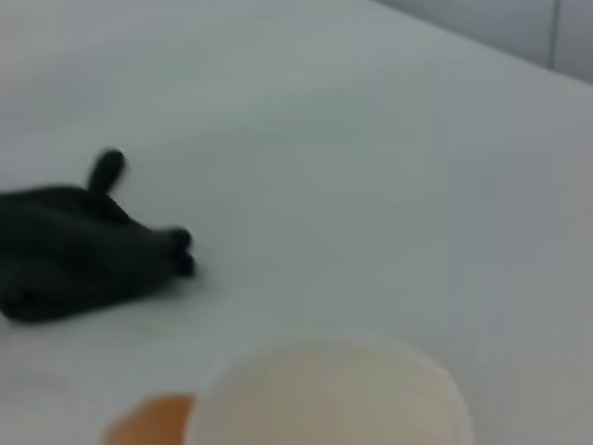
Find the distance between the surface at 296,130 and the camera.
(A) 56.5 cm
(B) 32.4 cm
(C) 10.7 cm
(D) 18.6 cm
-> (A)
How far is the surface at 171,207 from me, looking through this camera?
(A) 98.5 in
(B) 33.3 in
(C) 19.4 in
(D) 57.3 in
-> (C)
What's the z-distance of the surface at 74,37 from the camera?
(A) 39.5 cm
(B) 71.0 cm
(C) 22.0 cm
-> (B)
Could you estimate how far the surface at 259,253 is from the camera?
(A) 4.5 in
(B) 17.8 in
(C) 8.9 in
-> (B)
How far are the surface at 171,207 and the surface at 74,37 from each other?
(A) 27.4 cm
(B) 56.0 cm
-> (A)
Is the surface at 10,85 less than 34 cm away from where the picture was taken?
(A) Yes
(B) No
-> (B)
